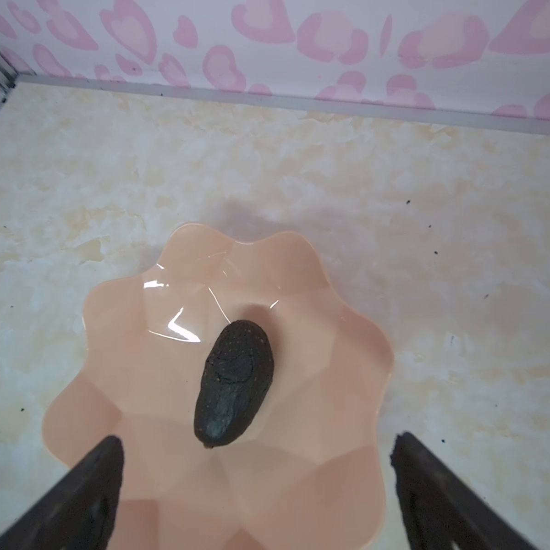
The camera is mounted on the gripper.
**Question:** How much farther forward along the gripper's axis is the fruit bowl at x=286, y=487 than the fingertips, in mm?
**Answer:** Close to 72 millimeters.

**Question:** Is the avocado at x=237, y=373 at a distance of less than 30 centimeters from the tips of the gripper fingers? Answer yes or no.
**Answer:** yes

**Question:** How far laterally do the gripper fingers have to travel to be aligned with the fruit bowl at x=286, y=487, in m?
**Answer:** Around 0.025 meters to the right.

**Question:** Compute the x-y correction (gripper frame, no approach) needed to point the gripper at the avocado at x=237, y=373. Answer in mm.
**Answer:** You'd move 11 millimeters to the left and 77 millimeters down.

